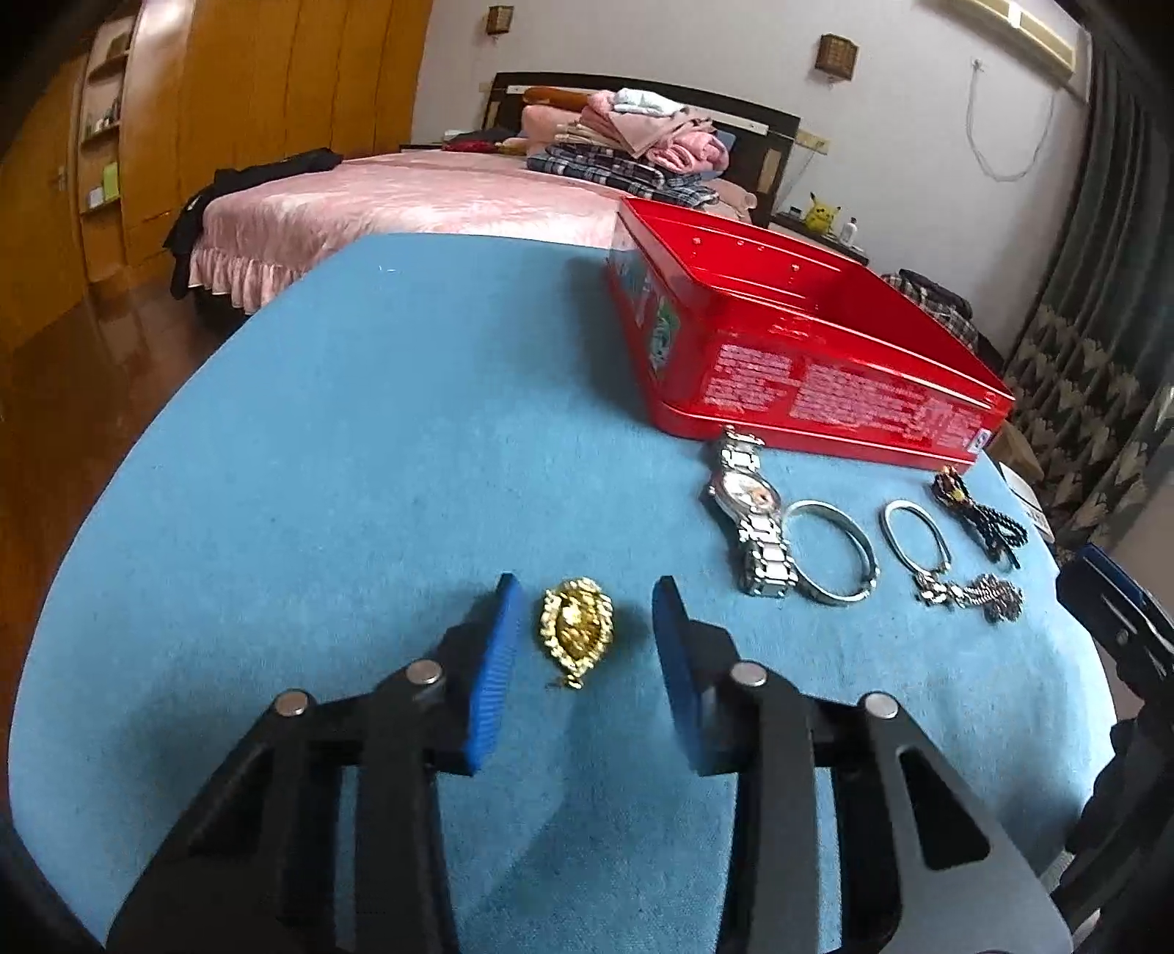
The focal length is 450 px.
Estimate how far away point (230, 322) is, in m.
1.221
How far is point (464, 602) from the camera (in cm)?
11.9
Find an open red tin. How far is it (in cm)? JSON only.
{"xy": [793, 344], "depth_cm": 16.1}
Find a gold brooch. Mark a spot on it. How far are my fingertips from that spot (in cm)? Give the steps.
Where the fingertips would meet: pixel (589, 599), depth ≈ 13.1 cm
Gold brooch: pixel (574, 629), depth ≈ 11.4 cm
Forward = object depth - fingertip depth = 11.4 - 13.1 = -1.7 cm
Right of the fingertips ≈ -0.4 cm
Down from the fingertips ≈ 0.4 cm
Distance = √(forward² + right² + down²) = √((-1.7)² + (-0.4)² + 0.4²) = 1.8 cm
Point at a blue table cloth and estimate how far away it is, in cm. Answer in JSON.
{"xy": [352, 456], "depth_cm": 15.1}
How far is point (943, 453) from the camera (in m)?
0.211
